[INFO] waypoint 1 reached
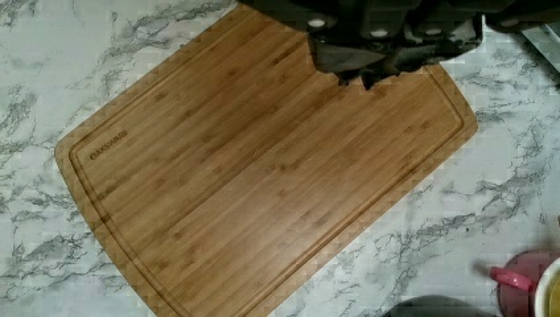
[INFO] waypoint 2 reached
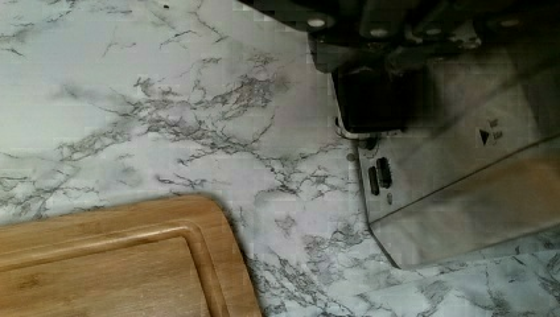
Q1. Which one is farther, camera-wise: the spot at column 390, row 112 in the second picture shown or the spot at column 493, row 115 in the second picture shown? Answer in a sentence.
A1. The spot at column 390, row 112 in the second picture shown is the farther one.

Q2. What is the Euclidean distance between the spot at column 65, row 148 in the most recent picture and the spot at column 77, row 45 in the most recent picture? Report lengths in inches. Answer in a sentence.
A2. I get 3.0 inches.

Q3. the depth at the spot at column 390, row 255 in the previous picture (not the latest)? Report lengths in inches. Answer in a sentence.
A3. I'd estimate 17.8 inches.

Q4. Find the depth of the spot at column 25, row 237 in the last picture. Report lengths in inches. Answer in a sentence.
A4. Its depth is about 8.7 inches.

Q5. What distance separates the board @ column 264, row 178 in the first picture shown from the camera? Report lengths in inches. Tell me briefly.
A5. Around 17.8 inches.

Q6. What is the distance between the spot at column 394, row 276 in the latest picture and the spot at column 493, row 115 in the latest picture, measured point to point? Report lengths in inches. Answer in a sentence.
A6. I'd say 6.1 inches.

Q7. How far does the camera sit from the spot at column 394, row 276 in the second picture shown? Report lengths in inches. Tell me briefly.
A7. Looks like 10.1 inches.

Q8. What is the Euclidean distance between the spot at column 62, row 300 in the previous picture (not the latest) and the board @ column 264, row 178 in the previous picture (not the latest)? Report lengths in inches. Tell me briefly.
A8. approx 10.1 inches

